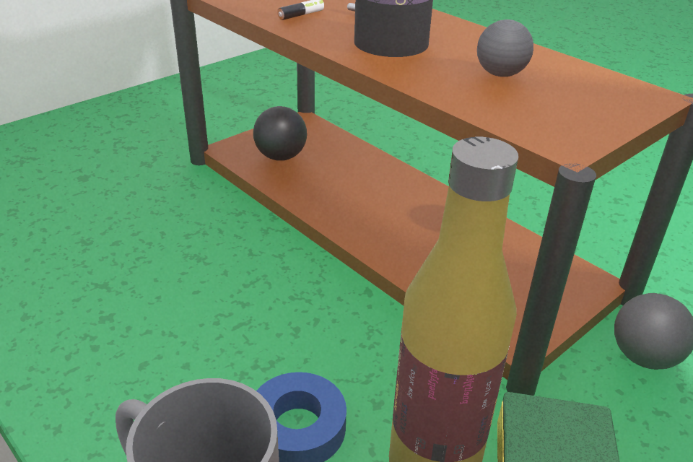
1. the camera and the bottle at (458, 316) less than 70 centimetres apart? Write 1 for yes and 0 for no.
1
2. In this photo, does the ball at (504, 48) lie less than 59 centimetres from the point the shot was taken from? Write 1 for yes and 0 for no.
1
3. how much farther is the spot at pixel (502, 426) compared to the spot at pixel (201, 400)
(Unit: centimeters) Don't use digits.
eight centimetres
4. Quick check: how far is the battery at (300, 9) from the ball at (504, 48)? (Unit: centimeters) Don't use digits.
twenty centimetres
